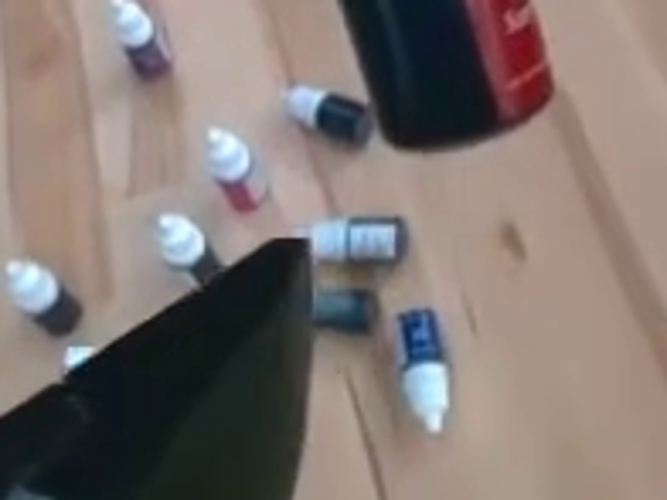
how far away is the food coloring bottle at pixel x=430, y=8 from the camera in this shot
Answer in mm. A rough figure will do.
101 millimeters from the camera.
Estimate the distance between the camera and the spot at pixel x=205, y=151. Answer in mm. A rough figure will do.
Its depth is about 534 millimeters.
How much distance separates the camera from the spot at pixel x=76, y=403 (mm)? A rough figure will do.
About 75 millimeters from the camera.
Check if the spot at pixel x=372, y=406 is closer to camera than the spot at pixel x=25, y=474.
nope
